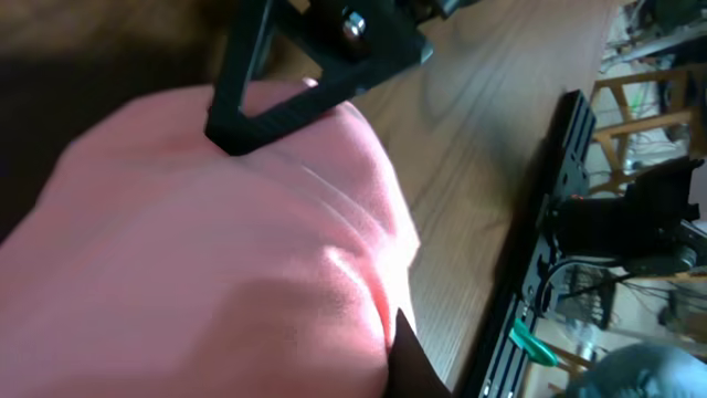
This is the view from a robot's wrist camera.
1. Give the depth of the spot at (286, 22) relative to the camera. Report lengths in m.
~0.197 m.
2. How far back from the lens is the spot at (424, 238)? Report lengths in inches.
~12.7 in.
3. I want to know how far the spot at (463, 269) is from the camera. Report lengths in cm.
~35.0 cm.
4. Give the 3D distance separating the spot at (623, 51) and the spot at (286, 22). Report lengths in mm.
~3217 mm.
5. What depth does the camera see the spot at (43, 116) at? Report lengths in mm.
~175 mm.
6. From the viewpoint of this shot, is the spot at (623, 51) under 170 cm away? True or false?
False.
